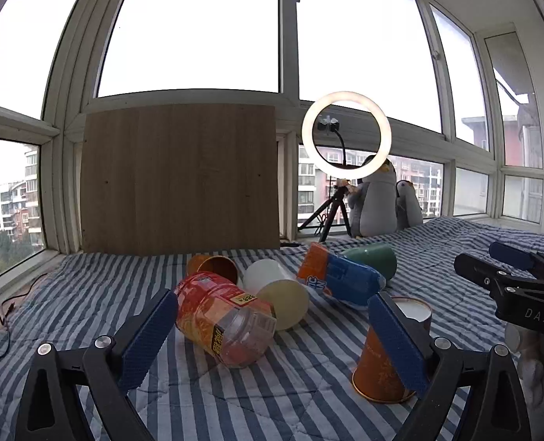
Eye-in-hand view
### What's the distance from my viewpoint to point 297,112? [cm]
~68.6 cm

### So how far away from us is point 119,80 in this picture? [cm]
~53.8 cm

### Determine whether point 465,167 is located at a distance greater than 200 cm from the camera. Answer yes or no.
No

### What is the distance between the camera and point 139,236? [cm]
~55.3 cm

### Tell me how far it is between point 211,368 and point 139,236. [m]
~0.454 m

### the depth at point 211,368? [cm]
~21.2 cm

